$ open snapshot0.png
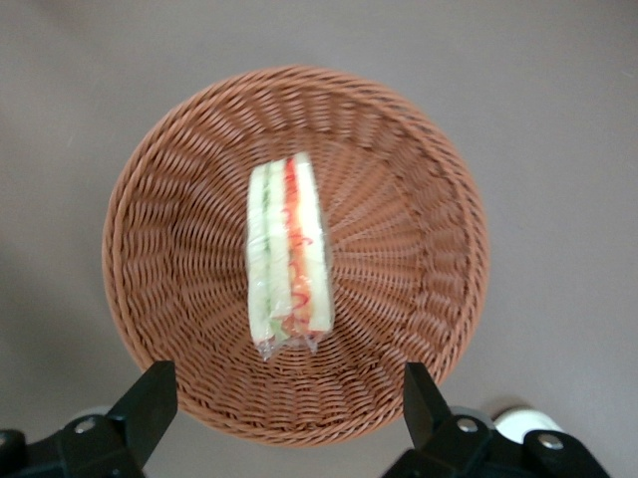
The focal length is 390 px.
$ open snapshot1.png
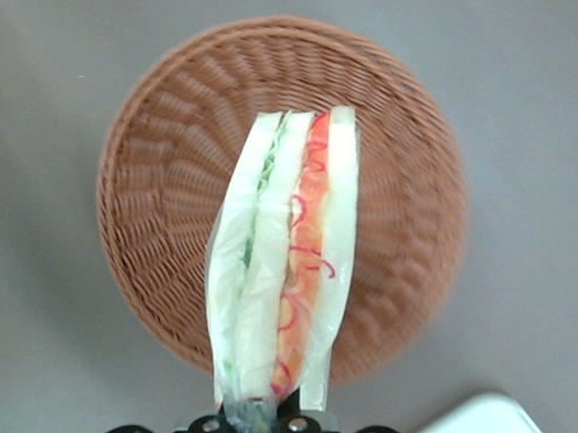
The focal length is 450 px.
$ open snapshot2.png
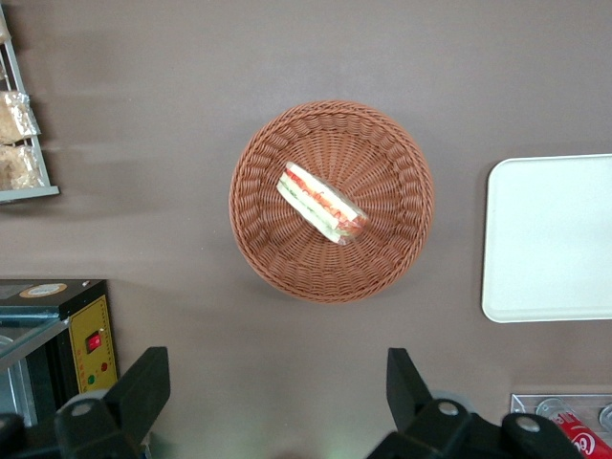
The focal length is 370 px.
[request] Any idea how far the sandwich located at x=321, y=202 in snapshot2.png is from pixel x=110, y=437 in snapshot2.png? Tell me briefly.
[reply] Around 0.413 m, point to point.
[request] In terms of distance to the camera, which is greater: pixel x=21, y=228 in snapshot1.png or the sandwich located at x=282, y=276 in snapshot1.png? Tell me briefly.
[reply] Looks like pixel x=21, y=228 in snapshot1.png.
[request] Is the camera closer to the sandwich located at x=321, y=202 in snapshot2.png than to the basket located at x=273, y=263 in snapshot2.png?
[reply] yes
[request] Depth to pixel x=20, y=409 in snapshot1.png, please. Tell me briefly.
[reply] Pixel x=20, y=409 in snapshot1.png sits about 0.479 m away.
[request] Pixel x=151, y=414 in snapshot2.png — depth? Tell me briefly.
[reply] It's 0.132 m away.
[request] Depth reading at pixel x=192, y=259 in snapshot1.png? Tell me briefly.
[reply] About 0.410 m from the camera.
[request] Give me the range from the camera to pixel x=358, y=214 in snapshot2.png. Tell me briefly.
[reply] Depth: 0.465 m.
